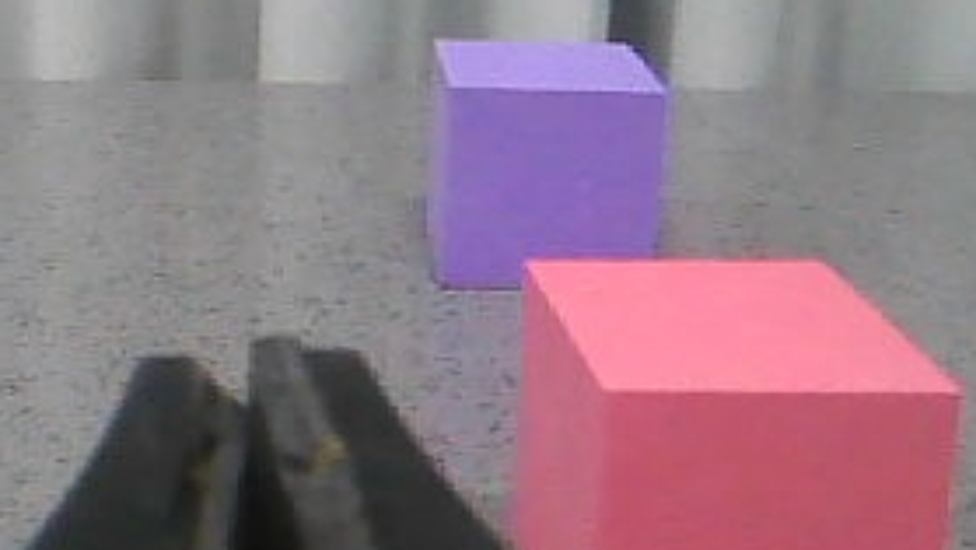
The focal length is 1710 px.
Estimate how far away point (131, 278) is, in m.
0.499
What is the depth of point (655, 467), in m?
0.287
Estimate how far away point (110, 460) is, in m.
0.103
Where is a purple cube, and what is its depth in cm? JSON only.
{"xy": [543, 127], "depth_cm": 48.1}
